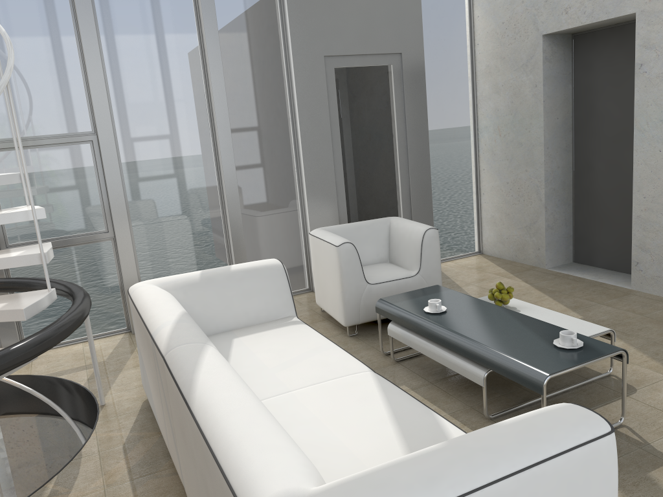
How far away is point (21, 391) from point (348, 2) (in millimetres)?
4055

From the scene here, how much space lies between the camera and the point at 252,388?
101 inches

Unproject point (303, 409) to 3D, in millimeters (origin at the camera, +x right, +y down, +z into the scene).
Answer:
(-112, 655, 2337)

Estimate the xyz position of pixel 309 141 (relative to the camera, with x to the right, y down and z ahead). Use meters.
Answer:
(-0.19, -0.95, 5.07)

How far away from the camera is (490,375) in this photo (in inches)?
132

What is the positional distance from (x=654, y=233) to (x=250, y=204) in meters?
3.24

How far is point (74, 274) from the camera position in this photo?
14.8 feet

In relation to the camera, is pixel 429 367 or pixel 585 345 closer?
pixel 585 345

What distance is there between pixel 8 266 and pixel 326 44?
3214 millimetres

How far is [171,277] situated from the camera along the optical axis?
338 centimetres

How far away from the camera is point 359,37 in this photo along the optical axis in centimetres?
512

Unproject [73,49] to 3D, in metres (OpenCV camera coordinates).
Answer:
(-1.92, -1.48, 4.27)

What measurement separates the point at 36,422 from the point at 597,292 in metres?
4.34

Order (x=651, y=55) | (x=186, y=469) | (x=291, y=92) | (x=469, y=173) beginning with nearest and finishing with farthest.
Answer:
1. (x=186, y=469)
2. (x=651, y=55)
3. (x=291, y=92)
4. (x=469, y=173)

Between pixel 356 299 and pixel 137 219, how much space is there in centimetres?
193

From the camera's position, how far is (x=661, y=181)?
4223 millimetres

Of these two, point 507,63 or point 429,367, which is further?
point 507,63

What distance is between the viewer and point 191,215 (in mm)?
4835

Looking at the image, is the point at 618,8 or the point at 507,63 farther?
the point at 507,63

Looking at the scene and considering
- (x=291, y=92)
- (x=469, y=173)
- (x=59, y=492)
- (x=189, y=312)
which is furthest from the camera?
(x=469, y=173)

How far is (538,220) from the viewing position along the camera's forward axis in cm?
539

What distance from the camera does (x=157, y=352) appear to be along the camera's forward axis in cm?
239

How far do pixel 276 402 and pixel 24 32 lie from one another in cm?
341
